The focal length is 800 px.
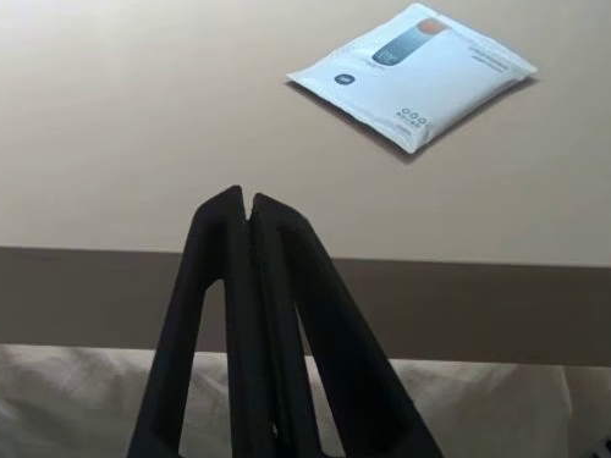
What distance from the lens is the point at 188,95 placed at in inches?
19.30

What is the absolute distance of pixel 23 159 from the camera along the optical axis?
0.439m

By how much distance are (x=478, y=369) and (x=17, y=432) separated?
17.00 inches

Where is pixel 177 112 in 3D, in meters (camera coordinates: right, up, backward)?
(-0.079, 0.070, -0.478)

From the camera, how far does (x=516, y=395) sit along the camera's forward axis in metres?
0.729

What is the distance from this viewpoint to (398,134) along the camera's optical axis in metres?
0.471

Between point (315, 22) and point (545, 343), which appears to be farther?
point (315, 22)

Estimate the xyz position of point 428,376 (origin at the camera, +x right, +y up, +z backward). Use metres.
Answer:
(0.104, -0.131, -0.730)

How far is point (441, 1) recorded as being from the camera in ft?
1.909

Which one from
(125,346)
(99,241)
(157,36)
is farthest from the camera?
(157,36)

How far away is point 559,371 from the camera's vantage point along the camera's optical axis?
2.371ft

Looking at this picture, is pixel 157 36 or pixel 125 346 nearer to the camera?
pixel 125 346

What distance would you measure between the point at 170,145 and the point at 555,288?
220mm

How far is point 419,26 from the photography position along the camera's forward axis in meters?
0.549

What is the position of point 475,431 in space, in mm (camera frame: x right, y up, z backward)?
(147, -182, -742)

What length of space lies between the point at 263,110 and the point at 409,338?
0.520 ft

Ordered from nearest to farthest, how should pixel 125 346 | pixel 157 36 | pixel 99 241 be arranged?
pixel 99 241 → pixel 125 346 → pixel 157 36

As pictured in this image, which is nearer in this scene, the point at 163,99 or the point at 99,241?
the point at 99,241

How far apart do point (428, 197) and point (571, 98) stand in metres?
0.131

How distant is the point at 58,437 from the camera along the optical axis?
0.746 metres

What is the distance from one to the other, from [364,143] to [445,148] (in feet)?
0.149

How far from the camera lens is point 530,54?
1.792ft

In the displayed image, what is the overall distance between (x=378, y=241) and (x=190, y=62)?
0.182 m
